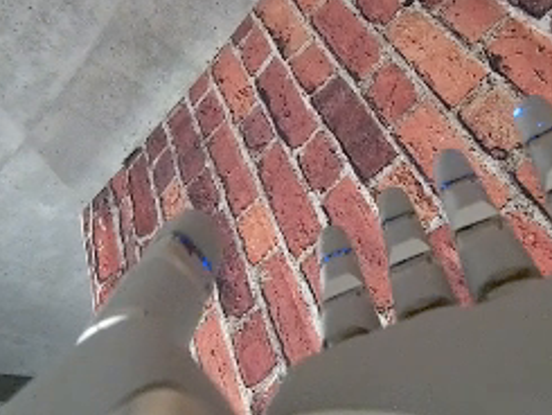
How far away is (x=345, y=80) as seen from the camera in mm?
725

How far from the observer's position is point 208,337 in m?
0.75

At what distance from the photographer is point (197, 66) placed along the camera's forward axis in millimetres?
1034

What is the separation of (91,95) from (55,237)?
0.35 m

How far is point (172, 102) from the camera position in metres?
1.06

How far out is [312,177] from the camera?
710 millimetres

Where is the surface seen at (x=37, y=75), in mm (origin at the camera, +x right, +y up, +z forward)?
(-418, 218, 944)

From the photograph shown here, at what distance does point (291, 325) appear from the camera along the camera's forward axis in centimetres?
64.9

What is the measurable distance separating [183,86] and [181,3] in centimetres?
16.1

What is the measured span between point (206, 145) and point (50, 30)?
1.036 feet

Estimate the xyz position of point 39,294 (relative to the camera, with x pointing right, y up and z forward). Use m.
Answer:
(-0.554, -0.188, 1.279)

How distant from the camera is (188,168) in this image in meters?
0.93

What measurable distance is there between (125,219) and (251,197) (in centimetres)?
35.1

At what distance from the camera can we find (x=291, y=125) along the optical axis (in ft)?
2.53

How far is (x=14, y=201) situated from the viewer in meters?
1.10

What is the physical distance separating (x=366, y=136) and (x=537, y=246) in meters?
0.27

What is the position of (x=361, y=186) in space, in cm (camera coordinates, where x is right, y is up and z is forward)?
(11.5, 2.6, 64.2)

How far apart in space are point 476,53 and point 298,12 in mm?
362
